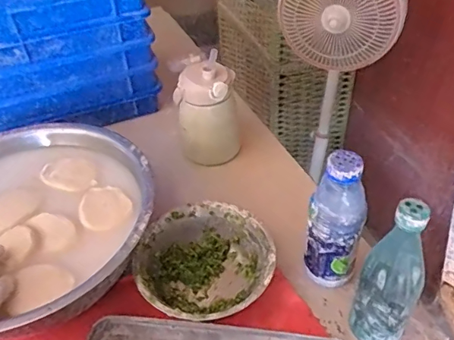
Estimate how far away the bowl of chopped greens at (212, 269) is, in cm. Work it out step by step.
Edge pixels: (132, 263), (276, 262)
Actual span: about 20.5 cm
Apparent span = sqrt((276 - 132)^2 + (263 - 262)^2) = 144 px
Focal length: about 450 px
Distance = focal length * actual span / apparent span = 450 * 20.5 / 144 = 64.1 cm
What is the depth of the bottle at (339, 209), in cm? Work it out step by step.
Edge pixels: (349, 150), (322, 285)
Actual span: about 17.7 cm
Apparent span = sqrt((349 - 322)^2 + (285 - 150)^2) = 138 px
Distance = focal length * actual span / apparent span = 450 * 17.7 / 138 = 57.7 cm
